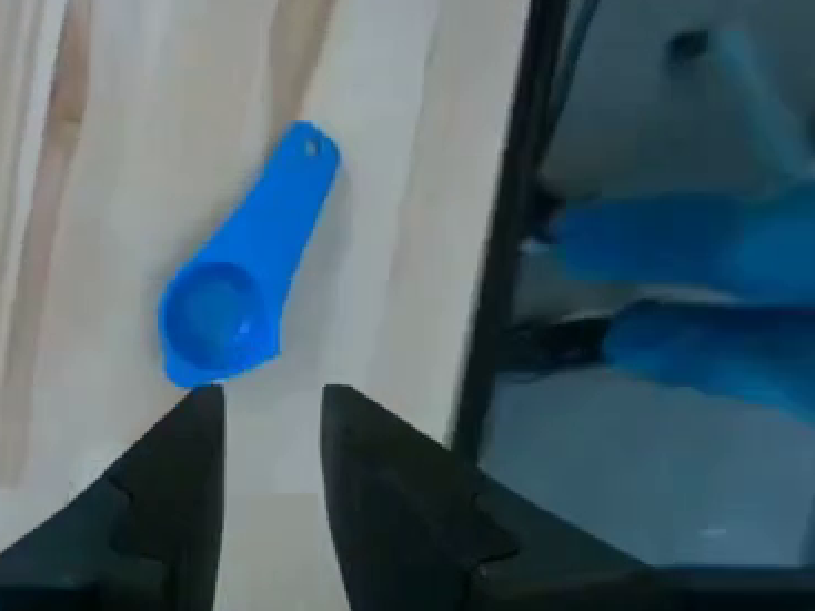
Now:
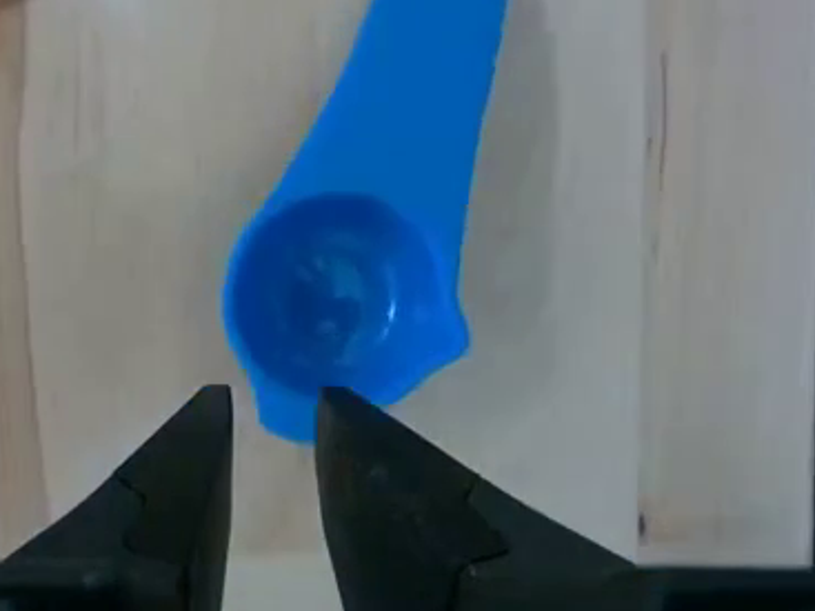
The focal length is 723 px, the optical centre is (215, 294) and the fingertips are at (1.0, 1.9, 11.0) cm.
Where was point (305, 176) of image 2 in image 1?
[213, 251]
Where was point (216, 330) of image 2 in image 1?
[147, 321]
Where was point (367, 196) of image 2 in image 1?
[242, 268]
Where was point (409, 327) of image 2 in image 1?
[251, 339]
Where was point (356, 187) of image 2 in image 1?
[237, 262]
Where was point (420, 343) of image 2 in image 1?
[255, 347]
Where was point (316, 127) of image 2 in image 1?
[224, 226]
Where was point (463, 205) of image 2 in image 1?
[288, 284]
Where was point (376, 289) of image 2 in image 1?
[237, 316]
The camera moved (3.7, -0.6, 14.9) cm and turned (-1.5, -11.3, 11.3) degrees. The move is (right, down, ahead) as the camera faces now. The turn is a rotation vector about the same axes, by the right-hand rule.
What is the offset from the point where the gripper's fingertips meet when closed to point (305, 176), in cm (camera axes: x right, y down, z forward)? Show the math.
Match in image 1: (213, 251)
Lens distortion: small
Without the rotation = (213, 251) rotated by (1.5, 11.3, -11.3) degrees = (346, 218)
Shift in y = 218 - 176 = 42 px
Pixels from centre = 218 - 294 = -76 px
Depth = (focal length * move down - pixels from centre * move ahead) / shift = (723 * (-0.6) - (-76) * 14.9) / 42 = (-433.8 - (-1132.4)) / 42 = 698.6 / 42 = 16.6 cm
Right of the camera = (x - centre x) * depth / focal length = (305 - 215) * 16.6 / 723 = 2.1 cm
Down from the camera = (y - centre y) * depth / focal length = (176 - 294) * 16.6 / 723 = -2.7 cm
Offset = (right, down, depth) - fingertips = (2.1, -2.7, 16.6) - (1.0, 1.9, 11.0) = (1.1, -4.6, 5.6) cm
Between the fingers? no
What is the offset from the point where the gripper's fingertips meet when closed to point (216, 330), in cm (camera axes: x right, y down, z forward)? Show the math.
Match in image 1: (147, 321)
Lens distortion: small
Without the rotation = (147, 321) rotated by (1.5, 11.3, -11.3) degrees = (294, 301)
Shift in x = 294 - 216 = 78 px
Pixels from centre = 294 - 215 = 79 px
Depth = (focal length * move right - pixels from centre * move ahead) / shift = (723 * 3.7 - 79 * 14.9) / 78 = (2675.1 - 1177.1) / 78 = 1498 / 78 = 19.2 cm
Right of the camera = (x - centre x) * depth / focal length = (216 - 215) * 19.2 / 723 = 0.0 cm
Down from the camera = (y - centre y) * depth / focal length = (330 - 294) * 19.2 / 723 = 1.0 cm
Offset = (right, down, depth) - fingertips = (0.0, 1.0, 19.2) - (1.0, 1.9, 11.0) = (-1.0, -0.9, 8.2) cm
Between the fingers? no
